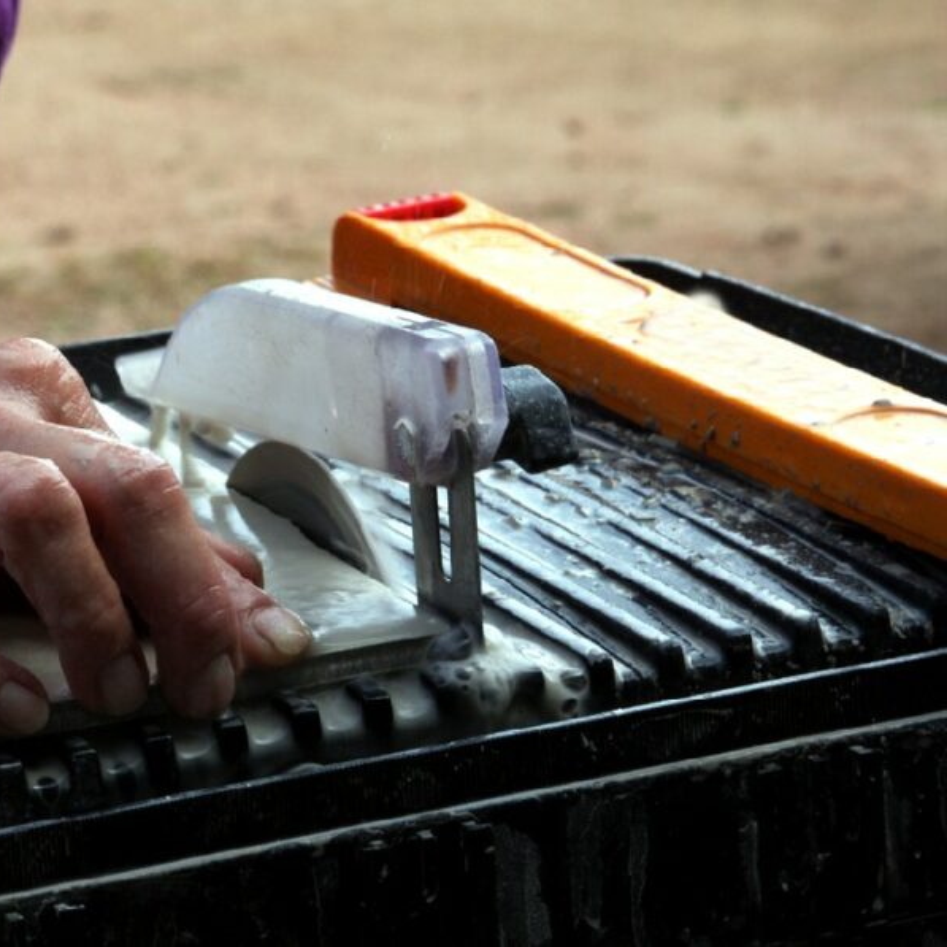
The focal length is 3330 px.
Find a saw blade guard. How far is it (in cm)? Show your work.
Position in the image: (330, 378)
Opposite edges: (122, 360), (505, 410)
Size in the image = sqrt((505 - 122)**2 + (410 - 360)**2) = 386 px
Actual size ~ 11.0 cm
Depth = focal length * actual size / size in the image = 3330 * 11.0 / 386 = 94.9 cm
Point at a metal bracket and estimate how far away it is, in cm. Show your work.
Position in the image: (462, 546)
Opposite edges: (452, 433), (475, 647)
Size in the image = sqrt((475 - 452)**2 + (647 - 433)**2) = 215 px
Actual size ~ 6.0 cm
Depth = focal length * actual size / size in the image = 3330 * 6.0 / 215 = 92.9 cm
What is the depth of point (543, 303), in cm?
112.4
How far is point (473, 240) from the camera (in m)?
1.194
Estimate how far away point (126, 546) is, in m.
0.884
